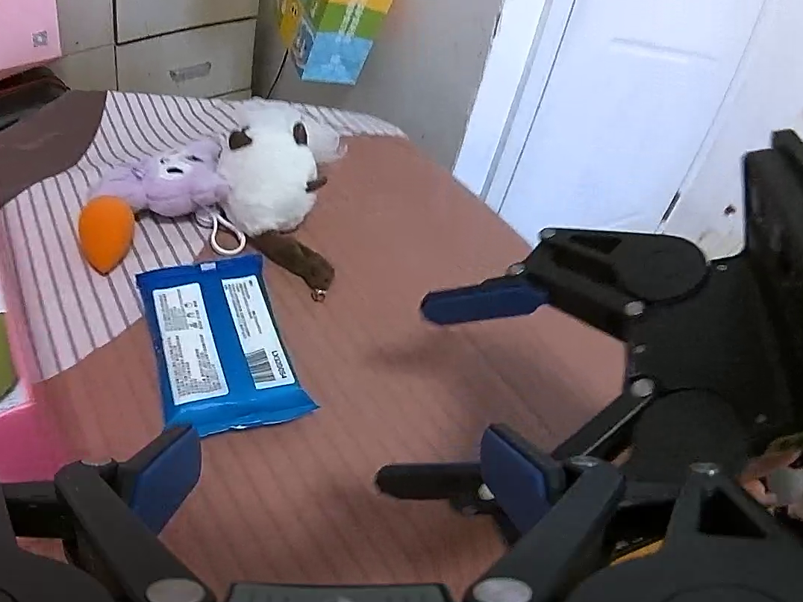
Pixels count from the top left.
Input: Would a sleeve tailored to the orange egg-shaped sponge be too loose on the flat blue wipes packet near (222,346)?
Output: No.
Input: Someone mistakenly called the bigger of these two the smaller one. Which did they call smaller, the orange egg-shaped sponge or the flat blue wipes packet near (222,346)?
Output: The flat blue wipes packet.
Input: If this photo were mirrored left to right, would the orange egg-shaped sponge end up on the right half?
Output: Yes.
Input: With 12 o'clock as straight ahead, which is closer to the direction of the striped cloth near (61,290) for a viewer in front of the camera looking back at it: 3 o'clock or 9 o'clock?
Output: 3 o'clock.
Input: If a scanner moves across this frame right to left, which of the white fluffy plush toy near (270,178) or the orange egg-shaped sponge gets scanned earlier?
Output: The white fluffy plush toy.
